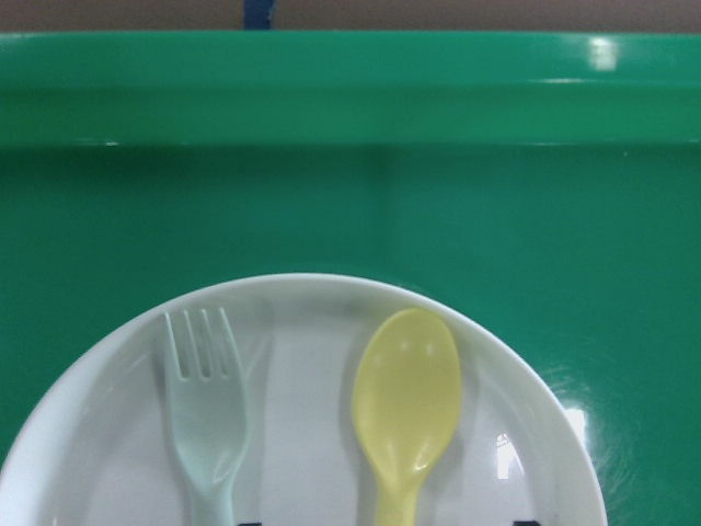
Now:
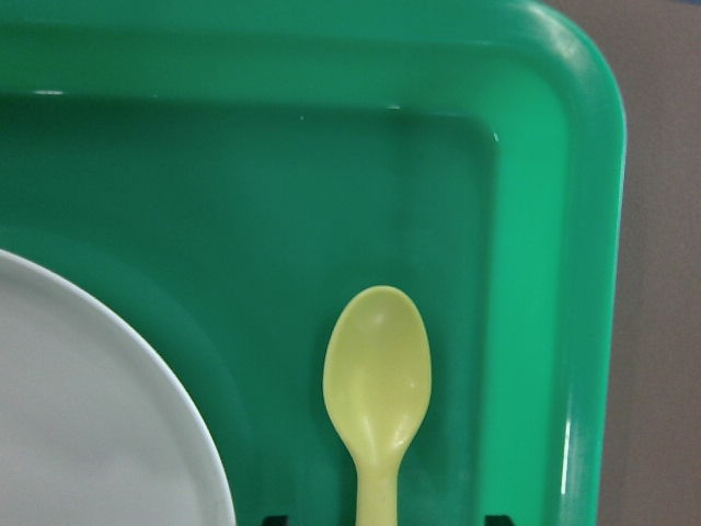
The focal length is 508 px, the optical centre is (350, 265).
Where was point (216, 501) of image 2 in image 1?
[570, 512]
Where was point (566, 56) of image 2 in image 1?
out of view
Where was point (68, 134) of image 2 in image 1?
[411, 177]
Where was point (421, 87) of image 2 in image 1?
out of view
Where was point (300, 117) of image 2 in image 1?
[620, 151]
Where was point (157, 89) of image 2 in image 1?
[499, 132]
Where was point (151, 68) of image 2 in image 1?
[513, 115]
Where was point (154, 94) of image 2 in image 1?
[492, 137]
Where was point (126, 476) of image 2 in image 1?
[473, 492]
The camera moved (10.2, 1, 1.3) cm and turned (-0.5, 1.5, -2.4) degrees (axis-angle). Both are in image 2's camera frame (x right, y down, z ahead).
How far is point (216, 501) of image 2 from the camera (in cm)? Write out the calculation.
Match in image 1: (570, 512)
Lens distortion: small
Corrected for the turn = (570, 512) rotated by (0.5, -1.5, 2.4) degrees = (543, 513)
Disparity in x = 543 − 216 = 327 px
Pixels from centre = 543 − 350 = 193 px
Depth = (focal length × move right − pixels from centre × move ahead) / disparity = (508 × 10.2 − 193 × 1.3) / 327 = (5181.6 − 250.9) / 327 = 4930.7 / 327 = 15.1 cm
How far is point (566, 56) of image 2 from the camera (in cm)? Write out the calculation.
Match in image 1: out of view, so can't triangulate
Estimated depth ≈ 13.0 cm
